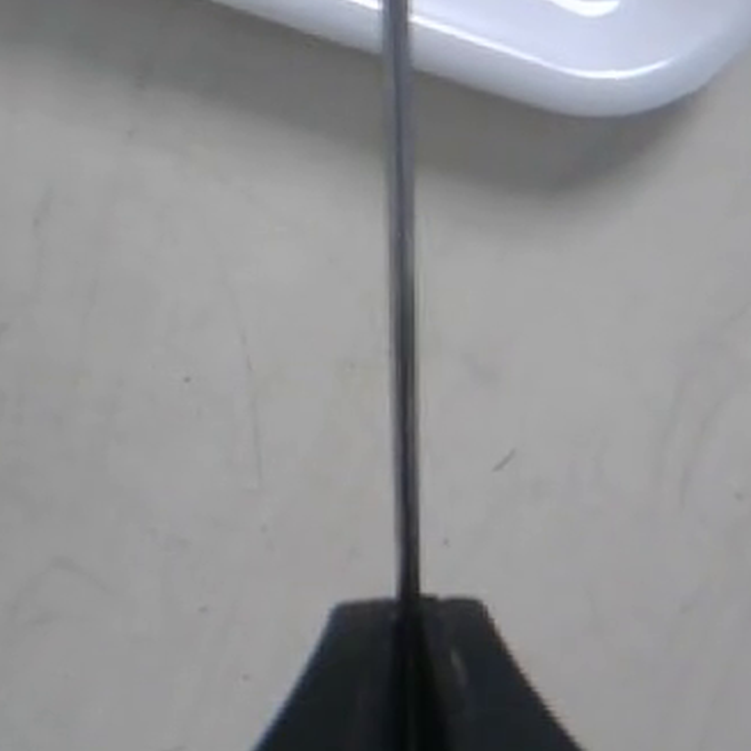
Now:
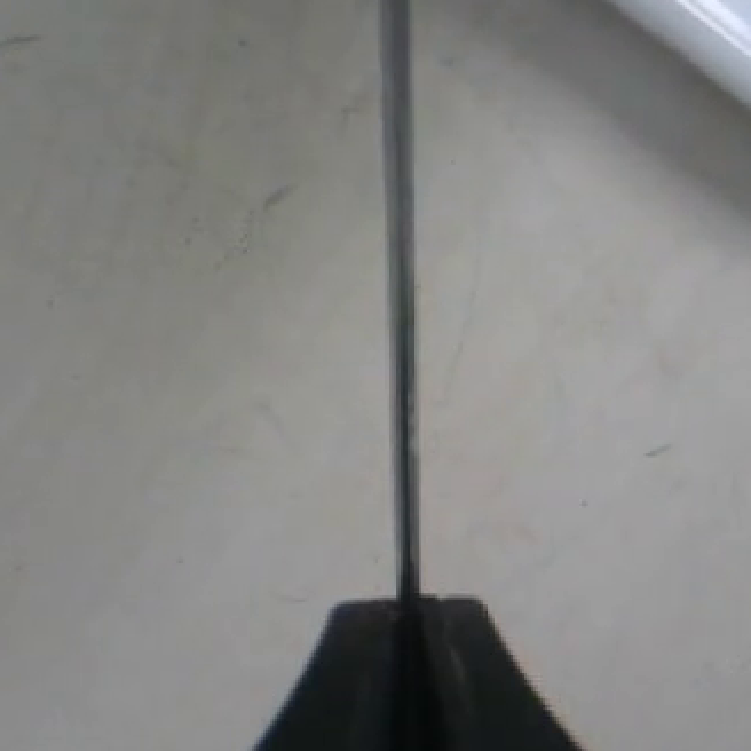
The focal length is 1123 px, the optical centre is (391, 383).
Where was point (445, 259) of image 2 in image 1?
[204, 342]
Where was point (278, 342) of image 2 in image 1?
[52, 489]
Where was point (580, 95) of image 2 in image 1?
[285, 124]
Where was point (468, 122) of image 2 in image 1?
[174, 191]
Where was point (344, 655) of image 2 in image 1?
on the gripper
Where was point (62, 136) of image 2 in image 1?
out of view
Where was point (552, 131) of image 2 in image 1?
[269, 171]
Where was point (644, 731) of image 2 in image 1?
out of view
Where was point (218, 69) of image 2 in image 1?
out of view
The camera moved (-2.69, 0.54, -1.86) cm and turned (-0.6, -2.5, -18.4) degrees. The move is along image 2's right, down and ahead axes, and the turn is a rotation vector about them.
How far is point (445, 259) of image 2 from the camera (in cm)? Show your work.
Match in image 1: (204, 342)
Lens distortion: small
Corrected for the turn = (204, 342) rotated by (0.6, 2.5, 18.4) degrees = (277, 282)
Shift in x = 277 - 445 = -168 px
Pixels from centre = 277 - 391 = -114 px
Depth = (focal length · move right - pixels from centre · move ahead) / shift = (1123 · (-2.69) - (-114) · (-1.86)) / (-168) = (-3020.87 - 212.04) / (-168) = -3232.91 / (-168) = 19.2 cm
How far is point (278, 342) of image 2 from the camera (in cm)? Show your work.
Match in image 1: (52, 489)
Lens distortion: small
Corrected for the turn = (52, 489) rotated by (0.6, 2.5, 18.4) degrees = (90, 373)
Shift in x = 90 - 278 = -188 px
Pixels from centre = 90 - 391 = -301 px
Depth = (focal length · move right - pixels from centre · move ahead) / shift = (1123 · (-2.69) - (-301) · (-1.86)) / (-188) = (-3020.87 - 559.86) / (-188) = -3580.73 / (-188) = 19.0 cm
